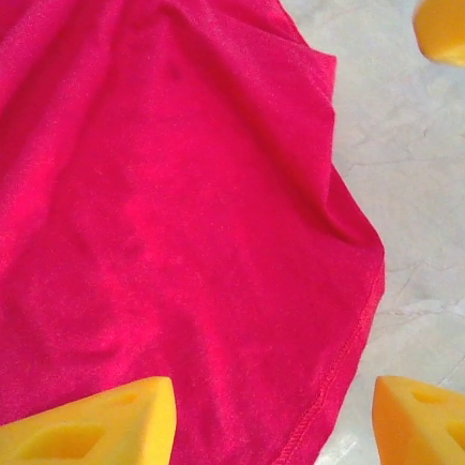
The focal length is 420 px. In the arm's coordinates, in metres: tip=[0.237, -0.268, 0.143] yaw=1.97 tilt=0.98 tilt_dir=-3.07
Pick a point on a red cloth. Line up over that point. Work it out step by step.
Red cloth: pixel (146, 216)
Going straight down, the gripper lands at: (162, 421)
Error right in the picture: about -0.019 m
Error up in the picture: about 0.098 m
Picture right, in the arm's axes = (cos(yaw), sin(yaw)) = (cos(1.97), sin(1.97)) = (-0.389, 0.921)
Picture up, in the arm's axes = (-sin(yaw), cos(yaw)) = (-0.921, -0.389)
Move = error right * picture right + error up * picture up = -0.019 * (-0.389, 0.921) + 0.098 * (-0.921, -0.389) = (-0.083, -0.056) m
Target = tip + move = (0.237, -0.268) + (-0.083, -0.056) = (0.154, -0.324) m
Length of the move = sqrt((-0.083)^2 + (-0.056)^2) = 0.100 m
Lined up already (within 0.02 m)? 0.100 >= 0.02, so no
